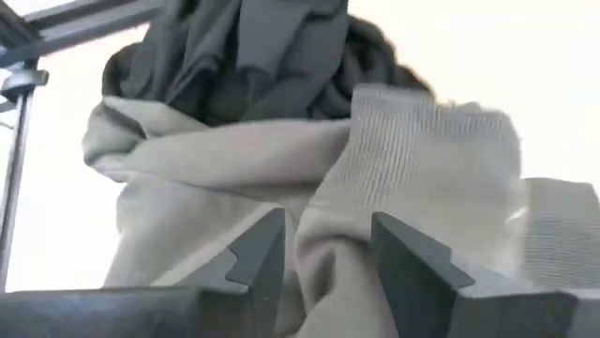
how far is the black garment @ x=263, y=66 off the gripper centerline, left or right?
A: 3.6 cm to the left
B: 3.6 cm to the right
A
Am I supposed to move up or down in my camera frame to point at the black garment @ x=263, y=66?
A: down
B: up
B
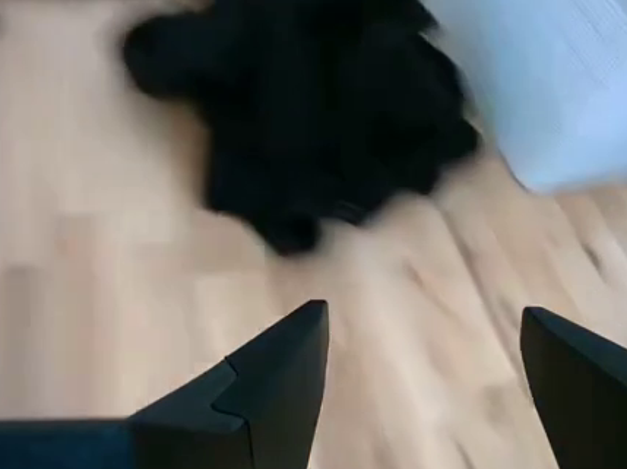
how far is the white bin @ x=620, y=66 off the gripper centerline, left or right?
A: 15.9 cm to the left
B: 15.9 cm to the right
B
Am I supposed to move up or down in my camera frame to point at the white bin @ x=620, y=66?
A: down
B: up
B
